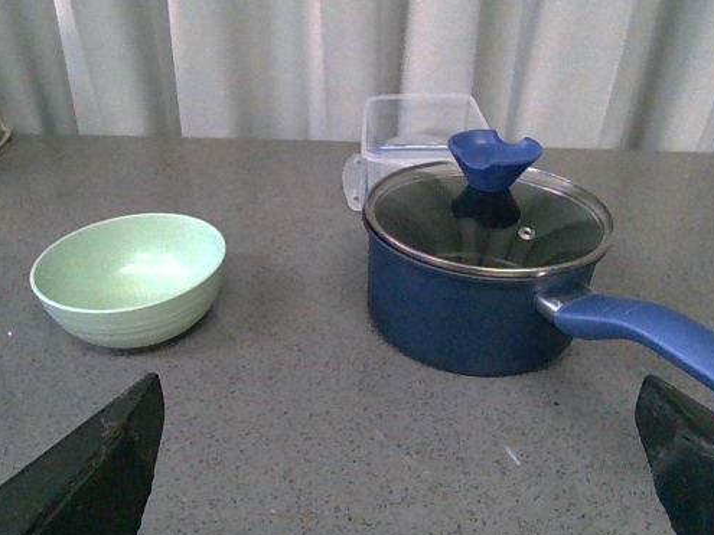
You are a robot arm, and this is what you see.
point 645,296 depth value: 473 mm
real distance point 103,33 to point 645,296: 672 mm
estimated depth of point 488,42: 715 mm
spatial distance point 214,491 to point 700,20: 750 mm
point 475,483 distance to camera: 315 mm
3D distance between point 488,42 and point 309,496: 604 mm
